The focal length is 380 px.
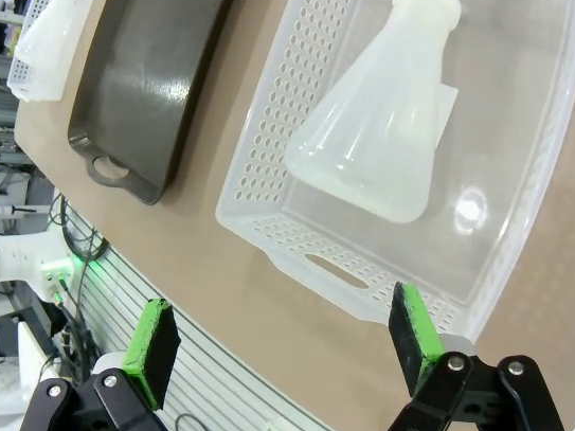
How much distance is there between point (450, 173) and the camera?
0.276m

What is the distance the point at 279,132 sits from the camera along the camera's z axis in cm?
31.3

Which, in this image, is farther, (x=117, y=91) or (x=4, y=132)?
(x=4, y=132)

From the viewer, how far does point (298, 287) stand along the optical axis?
1.166ft

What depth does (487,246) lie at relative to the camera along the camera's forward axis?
26.2 centimetres

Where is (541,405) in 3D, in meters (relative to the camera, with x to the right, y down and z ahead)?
(0.066, 0.049, 0.076)

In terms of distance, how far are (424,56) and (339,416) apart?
317 mm

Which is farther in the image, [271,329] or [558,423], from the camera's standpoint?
[271,329]

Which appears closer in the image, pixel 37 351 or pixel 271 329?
pixel 271 329

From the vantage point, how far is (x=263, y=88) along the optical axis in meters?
0.280

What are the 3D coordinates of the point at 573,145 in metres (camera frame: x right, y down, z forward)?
(0.208, -0.050, 0.222)

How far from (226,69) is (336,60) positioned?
135 millimetres

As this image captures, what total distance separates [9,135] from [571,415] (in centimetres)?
304.4

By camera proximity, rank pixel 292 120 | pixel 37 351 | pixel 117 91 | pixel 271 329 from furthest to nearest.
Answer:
pixel 37 351, pixel 117 91, pixel 271 329, pixel 292 120

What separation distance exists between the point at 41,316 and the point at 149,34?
2.933 feet

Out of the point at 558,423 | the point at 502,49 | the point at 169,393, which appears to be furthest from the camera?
the point at 169,393

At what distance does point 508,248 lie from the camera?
0.202 m

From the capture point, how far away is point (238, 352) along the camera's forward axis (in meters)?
0.397

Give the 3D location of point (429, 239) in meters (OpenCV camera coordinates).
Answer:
(0.111, 0.019, 0.288)

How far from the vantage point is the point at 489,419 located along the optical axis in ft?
0.292

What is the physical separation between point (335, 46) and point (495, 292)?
24.1 cm

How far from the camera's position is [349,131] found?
0.242 metres

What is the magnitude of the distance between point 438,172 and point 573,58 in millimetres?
139
